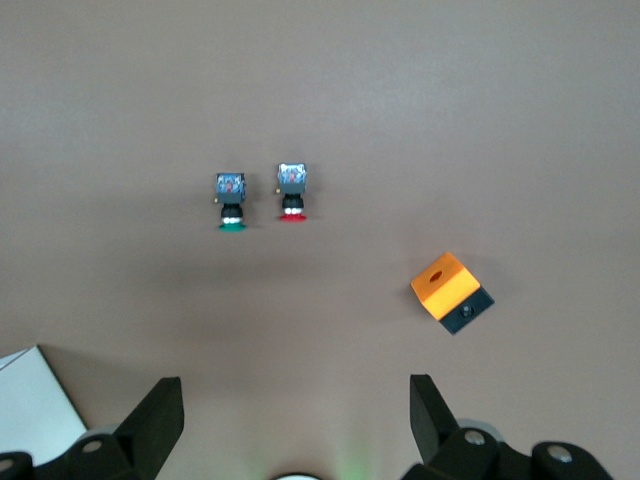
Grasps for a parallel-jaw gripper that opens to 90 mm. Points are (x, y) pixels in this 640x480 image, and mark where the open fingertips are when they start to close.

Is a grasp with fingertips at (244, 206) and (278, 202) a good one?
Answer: No

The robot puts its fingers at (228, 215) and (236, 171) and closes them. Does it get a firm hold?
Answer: No

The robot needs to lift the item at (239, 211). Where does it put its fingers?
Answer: [[211, 199], [253, 200]]

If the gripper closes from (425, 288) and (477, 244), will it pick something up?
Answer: No

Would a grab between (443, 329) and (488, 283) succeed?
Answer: Yes

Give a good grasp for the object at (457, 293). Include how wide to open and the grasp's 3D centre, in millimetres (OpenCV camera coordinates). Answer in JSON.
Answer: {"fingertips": [[426, 314], [478, 272]], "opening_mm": 90, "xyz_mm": [175, 71, 522]}

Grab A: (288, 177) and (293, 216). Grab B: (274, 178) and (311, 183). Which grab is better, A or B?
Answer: B

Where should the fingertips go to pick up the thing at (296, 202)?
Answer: [[271, 190], [313, 191]]

